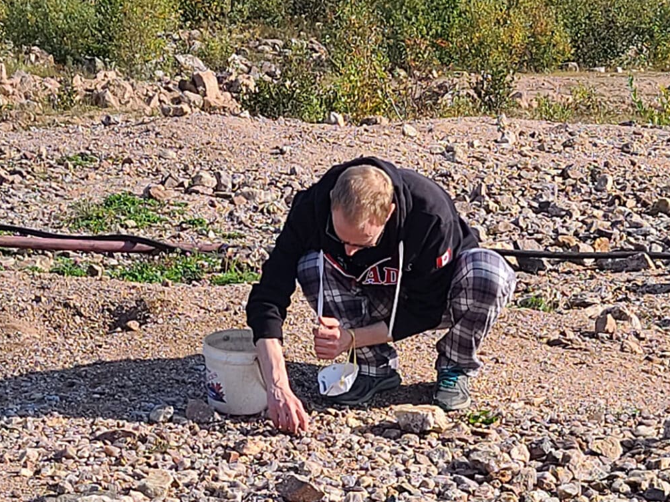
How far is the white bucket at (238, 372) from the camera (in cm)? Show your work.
Edge pixels: (228, 329), (239, 417)
Physical span ≈ 29.1 cm
Span in the image = √((239 − 228)² + (417 − 329)²) = 89 px
Focal length ≈ 1460 px
Distance from the camera = focal length × physical span ÷ span in the image = 1460 × 29.1 ÷ 89 = 477.4 cm
